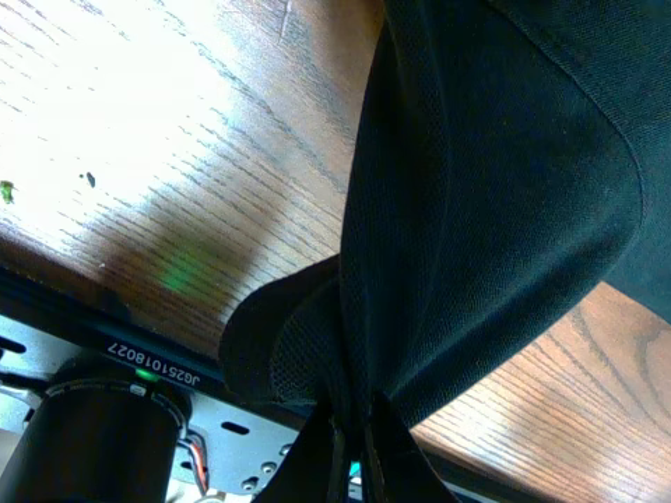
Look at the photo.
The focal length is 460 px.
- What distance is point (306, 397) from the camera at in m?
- I'd estimate 0.100 metres.
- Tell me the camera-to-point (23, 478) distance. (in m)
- Close to 0.183 metres.
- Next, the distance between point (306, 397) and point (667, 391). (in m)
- Close to 0.339 metres.
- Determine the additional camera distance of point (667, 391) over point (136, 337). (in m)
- My estimate is 0.097 metres.
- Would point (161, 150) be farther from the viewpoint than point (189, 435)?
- No
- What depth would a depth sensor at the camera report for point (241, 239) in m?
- Estimated at 0.208 metres.
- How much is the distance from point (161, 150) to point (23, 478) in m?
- Looks like 0.141 metres.
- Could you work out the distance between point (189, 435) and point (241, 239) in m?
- They're about 0.108 metres apart.
